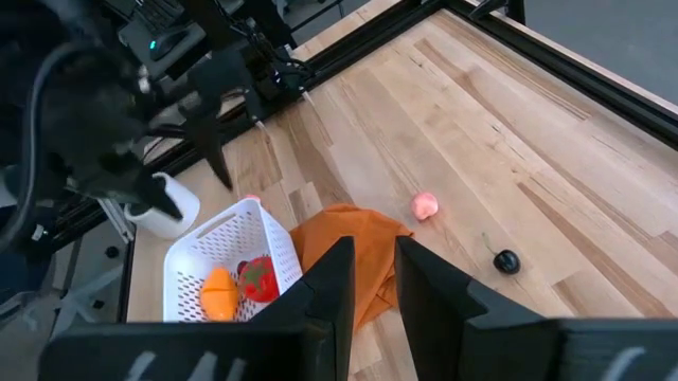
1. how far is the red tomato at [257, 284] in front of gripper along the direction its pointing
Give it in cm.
25.0 cm
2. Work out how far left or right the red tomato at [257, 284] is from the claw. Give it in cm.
11.7 cm to the left
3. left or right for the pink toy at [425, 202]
right
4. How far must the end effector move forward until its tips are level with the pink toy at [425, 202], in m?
0.283 m
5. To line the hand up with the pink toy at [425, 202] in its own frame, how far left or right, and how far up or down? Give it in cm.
8.4 cm to the right, 10.2 cm down
